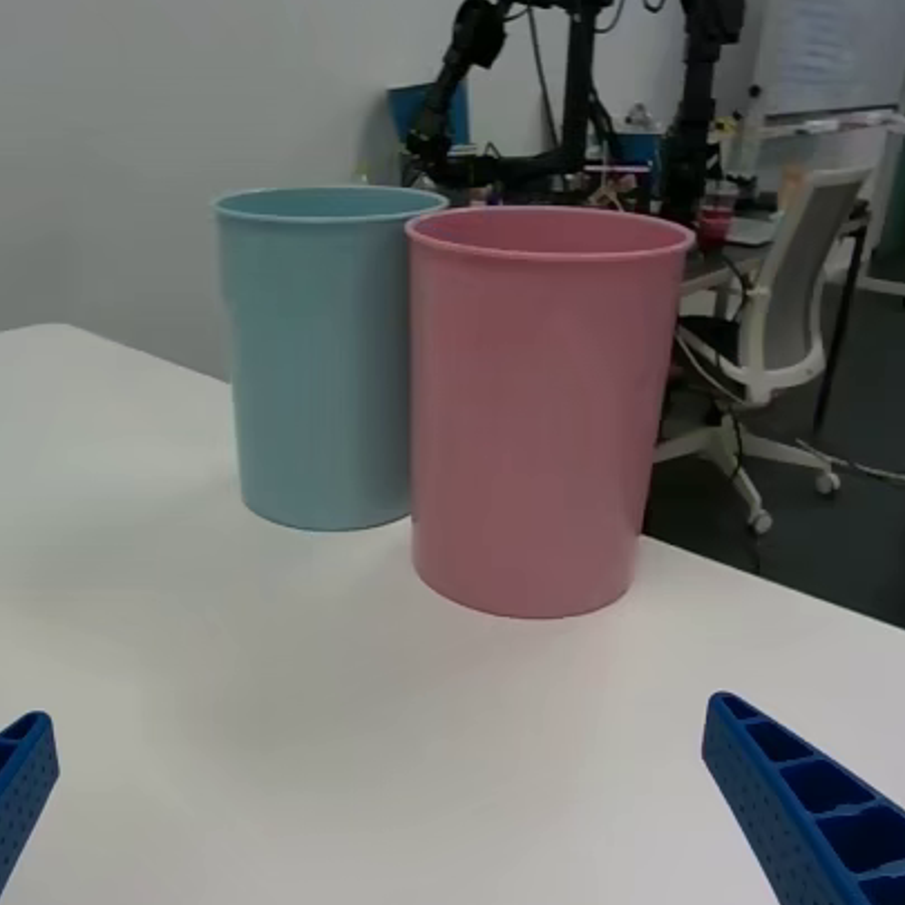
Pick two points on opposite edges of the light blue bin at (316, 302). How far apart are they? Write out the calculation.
Actual size ≈ 26.5 cm
Opposite edges: (330, 188), (330, 528)
Size in pixels = 528 − 188 = 340 px
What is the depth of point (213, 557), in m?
0.600
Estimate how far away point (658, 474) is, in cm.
265.2
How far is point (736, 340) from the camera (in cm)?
238.6
